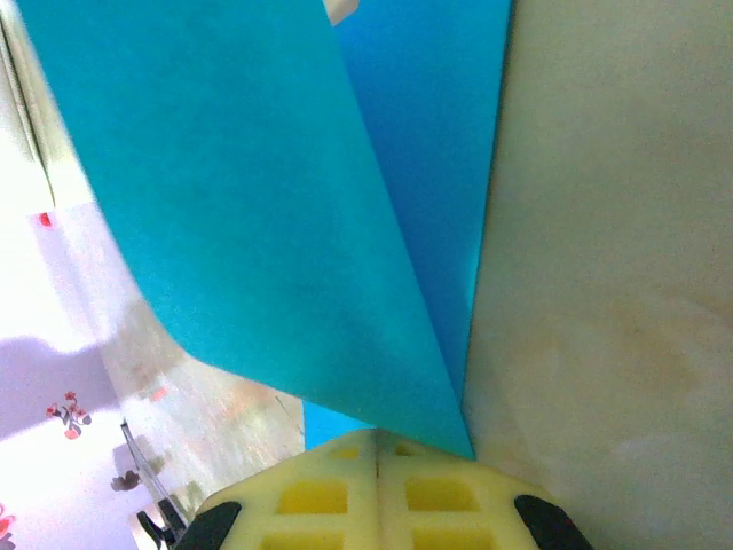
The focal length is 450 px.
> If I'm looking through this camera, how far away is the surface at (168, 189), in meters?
0.057 m.
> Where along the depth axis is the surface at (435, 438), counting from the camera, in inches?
3.0 in.
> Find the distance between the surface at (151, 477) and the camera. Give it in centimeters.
57.9 cm.
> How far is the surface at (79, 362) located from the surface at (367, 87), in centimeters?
72.4 cm.
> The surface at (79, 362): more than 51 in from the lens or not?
No.
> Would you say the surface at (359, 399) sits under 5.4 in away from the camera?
Yes.
